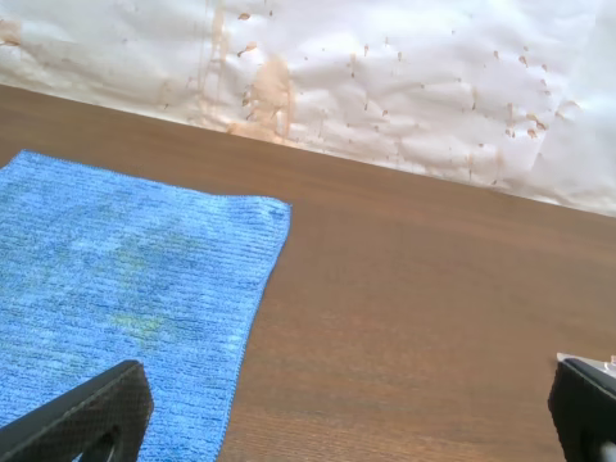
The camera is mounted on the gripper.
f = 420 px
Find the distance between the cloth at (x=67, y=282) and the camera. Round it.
31 cm

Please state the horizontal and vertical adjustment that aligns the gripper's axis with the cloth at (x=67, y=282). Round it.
left by 22 cm, down by 10 cm

